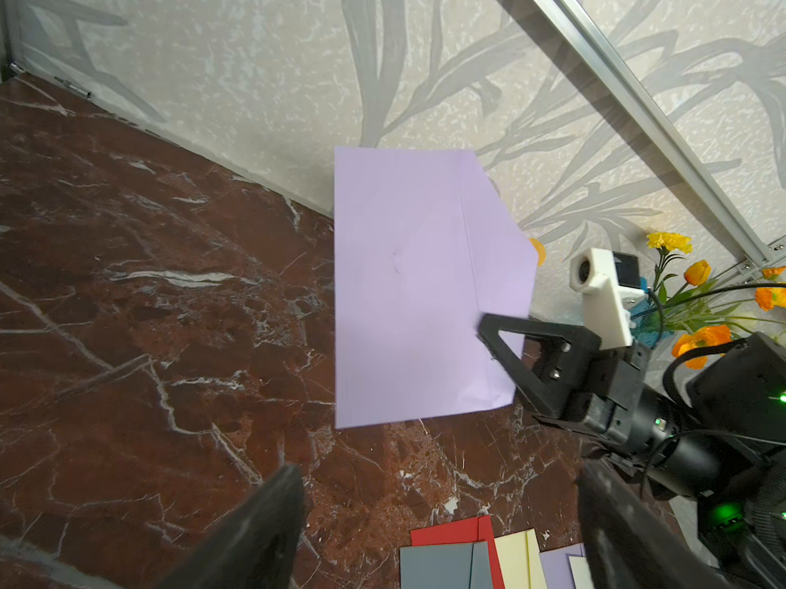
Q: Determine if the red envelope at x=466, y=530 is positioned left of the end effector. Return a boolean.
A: False
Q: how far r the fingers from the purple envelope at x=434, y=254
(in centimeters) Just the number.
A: 17.9
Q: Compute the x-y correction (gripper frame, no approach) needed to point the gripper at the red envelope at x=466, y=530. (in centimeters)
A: right by 3.0, down by 30.6
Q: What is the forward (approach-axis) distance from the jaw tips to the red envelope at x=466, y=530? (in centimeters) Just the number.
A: 15.8
